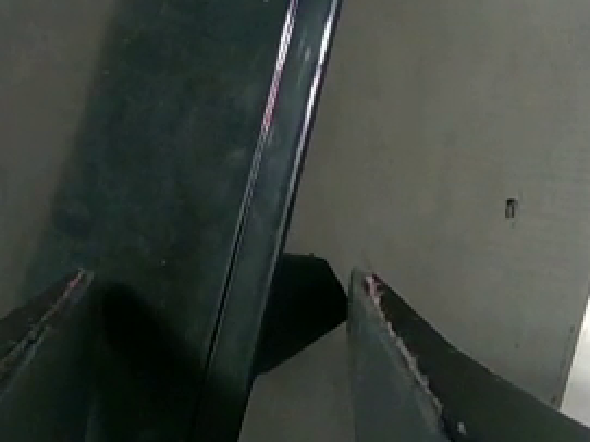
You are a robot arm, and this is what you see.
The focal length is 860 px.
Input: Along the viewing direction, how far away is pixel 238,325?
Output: 0.134m
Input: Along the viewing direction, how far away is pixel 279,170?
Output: 0.131m
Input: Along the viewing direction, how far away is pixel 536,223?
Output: 0.227m
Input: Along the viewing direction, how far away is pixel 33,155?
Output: 0.162m
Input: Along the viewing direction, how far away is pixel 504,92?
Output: 0.188m
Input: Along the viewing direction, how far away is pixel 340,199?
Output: 0.142m
